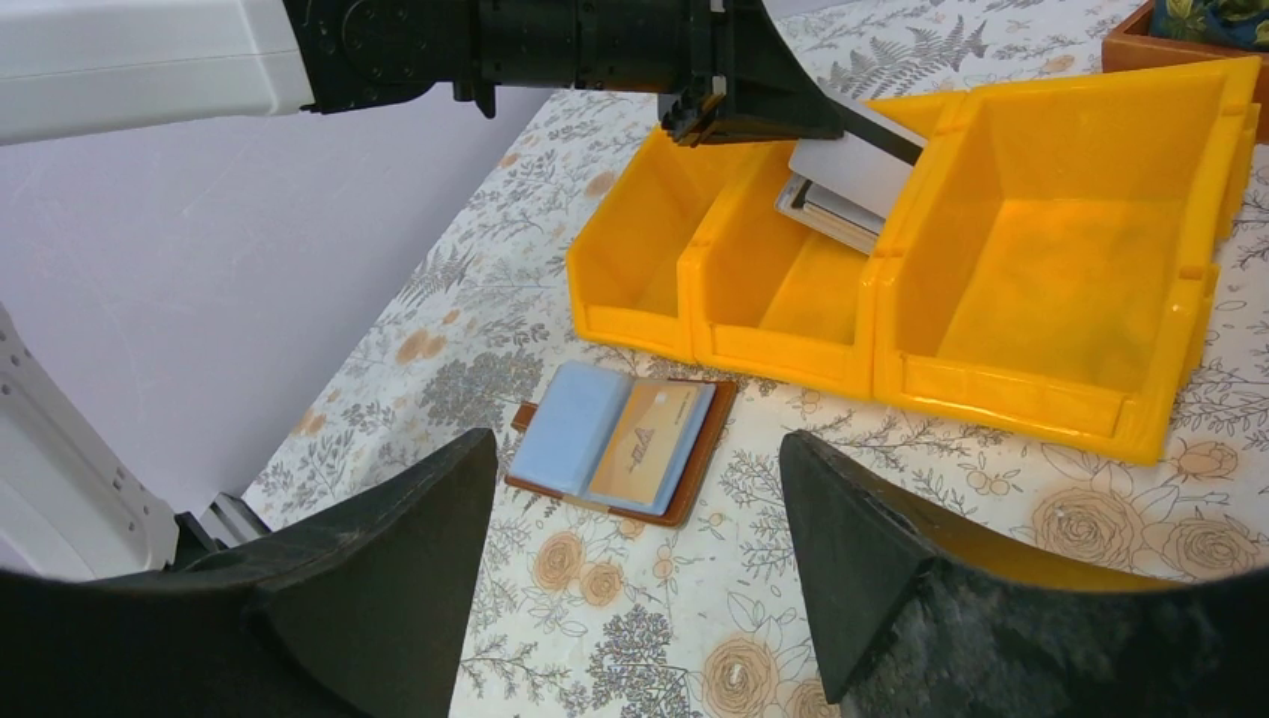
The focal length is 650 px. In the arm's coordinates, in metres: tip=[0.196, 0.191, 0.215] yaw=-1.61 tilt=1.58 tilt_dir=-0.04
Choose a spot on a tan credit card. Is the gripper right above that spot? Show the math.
Tan credit card: pixel (636, 456)
Going straight down, the gripper lands at: (888, 673)
Error right in the picture ≈ -0.124 m
Error up in the picture ≈ 0.147 m
Picture right, in the arm's axes = (cos(yaw), sin(yaw)) = (cos(-1.61), sin(-1.61)) = (-0.039, -0.999)
Picture up, in the arm's axes = (-sin(yaw), cos(yaw)) = (0.999, -0.039)
Move = error right × picture right + error up × picture up = -0.124 × (-0.039, -0.999) + 0.147 × (0.999, -0.039) = (0.152, 0.118) m
Goal = tip + move = (0.196, 0.191) + (0.152, 0.118) = (0.348, 0.309) m
Distance to move = √(0.152² + 0.118²) = 0.192 m
Lined up (within 0.02 m)? 0.192 ≥ 0.02, so no
